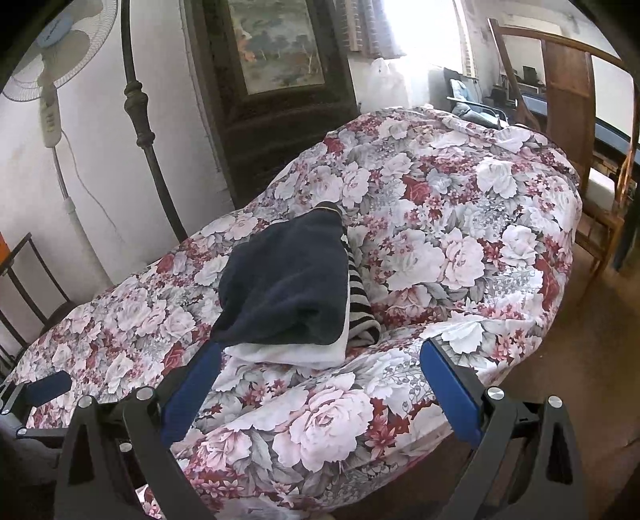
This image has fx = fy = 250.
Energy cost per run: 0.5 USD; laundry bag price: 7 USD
Q: How far into the scene is the navy garment located at (288, 288), counting from the camera (cm)? Round it. Say it as you would aloud.
A: twenty-five centimetres
Q: Quick one: depth of the painting located at (276, 80) (cm)? Round it. Say it as you would aloud.
A: sixty-six centimetres
Q: What is the direct line distance between the navy garment located at (288, 288) and the spot located at (148, 148) (cm)? Round it. Say it as you would aloud.
A: sixty-nine centimetres
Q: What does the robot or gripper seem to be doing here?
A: It seems to be folding or stacking clothes on a bed.
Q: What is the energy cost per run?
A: 0.5 USD
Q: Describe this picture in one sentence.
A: Two dark gripper arms with blue pads reach toward a small pile of folded fabric on a floral-covered bed, with a fan, a framed picture and a wooden chair around it.
